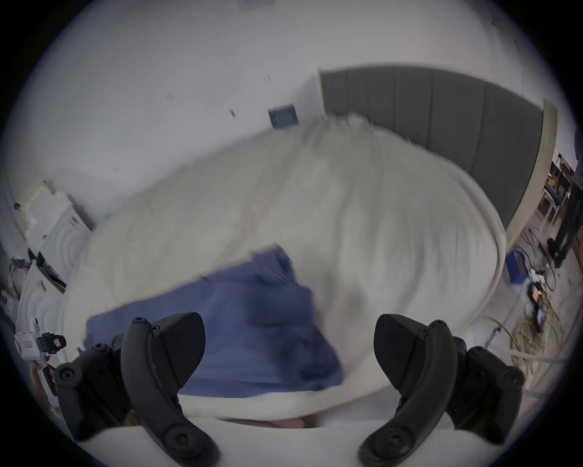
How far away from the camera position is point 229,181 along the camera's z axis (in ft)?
1.76

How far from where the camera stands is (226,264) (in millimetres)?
307

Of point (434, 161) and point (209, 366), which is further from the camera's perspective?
point (434, 161)

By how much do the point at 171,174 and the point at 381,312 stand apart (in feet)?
4.39

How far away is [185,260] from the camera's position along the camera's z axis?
1.104ft

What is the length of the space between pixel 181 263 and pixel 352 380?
385 mm

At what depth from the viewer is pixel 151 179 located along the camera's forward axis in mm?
927

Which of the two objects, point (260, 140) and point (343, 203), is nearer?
point (343, 203)

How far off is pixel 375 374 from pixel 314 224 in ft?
0.89

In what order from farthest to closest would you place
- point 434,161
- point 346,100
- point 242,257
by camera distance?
point 346,100
point 434,161
point 242,257

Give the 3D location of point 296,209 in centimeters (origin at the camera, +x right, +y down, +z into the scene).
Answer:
(1.0, -5.1, 36.6)

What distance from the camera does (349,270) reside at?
0.828ft

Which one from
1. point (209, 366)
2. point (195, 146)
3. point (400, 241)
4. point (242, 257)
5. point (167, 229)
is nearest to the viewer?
point (209, 366)

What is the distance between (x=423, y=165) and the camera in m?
0.35

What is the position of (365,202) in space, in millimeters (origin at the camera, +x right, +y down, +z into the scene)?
(155, -66, 337)

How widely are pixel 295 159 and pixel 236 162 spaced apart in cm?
28.2

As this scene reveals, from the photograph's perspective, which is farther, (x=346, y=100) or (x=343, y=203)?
(x=346, y=100)

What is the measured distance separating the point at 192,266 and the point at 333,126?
2.570 ft

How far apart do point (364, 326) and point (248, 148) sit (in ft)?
2.77

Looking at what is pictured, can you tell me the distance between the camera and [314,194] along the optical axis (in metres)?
0.39

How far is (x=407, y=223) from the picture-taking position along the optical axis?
0.28 meters

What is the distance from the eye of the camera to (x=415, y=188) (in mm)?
321

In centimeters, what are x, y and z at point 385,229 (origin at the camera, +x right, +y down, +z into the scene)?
(17.0, -0.9, 28.3)
